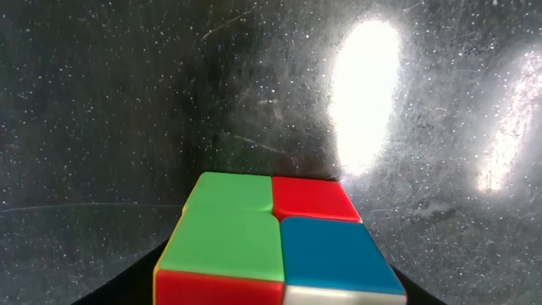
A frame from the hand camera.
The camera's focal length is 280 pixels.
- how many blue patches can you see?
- There's one blue patch.
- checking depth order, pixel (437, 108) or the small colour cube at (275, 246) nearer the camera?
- the small colour cube at (275, 246)
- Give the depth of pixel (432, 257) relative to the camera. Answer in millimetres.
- 115 millimetres
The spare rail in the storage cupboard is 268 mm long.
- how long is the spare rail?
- The spare rail is 268 mm long.
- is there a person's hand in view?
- No, there's no hand in view.
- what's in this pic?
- A multicoloured puzzle cube at the bottom of the frame, against a dark, scratched, shiny surface.
